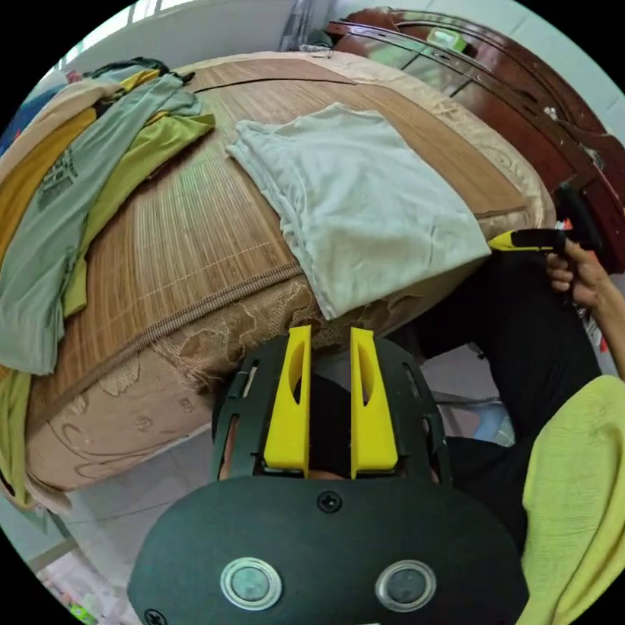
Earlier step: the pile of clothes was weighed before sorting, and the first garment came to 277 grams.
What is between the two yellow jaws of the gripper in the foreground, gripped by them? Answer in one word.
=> Nothing
Kindly provide the distance between the spot at pixel 384,199 and the spot at pixel 222,236. Report lengths in m.
=> 0.270 metres
farther from camera: the spot at pixel 429,201 or the white t-shirt near 357,199?
=> the spot at pixel 429,201
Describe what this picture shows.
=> A hand-held gripper with yellow jaws faces a bed covered with a woven mat, where a pale piece of clothing is laid out and a pile of other clothes hangs over the left side.
how far between the spot at pixel 376,306 and the white t-shirt near 357,199
Report lengths in m.
=> 0.181 metres
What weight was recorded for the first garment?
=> The first garment weighed 277 grams.
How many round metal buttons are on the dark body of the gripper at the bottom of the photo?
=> There are two round metal buttons.
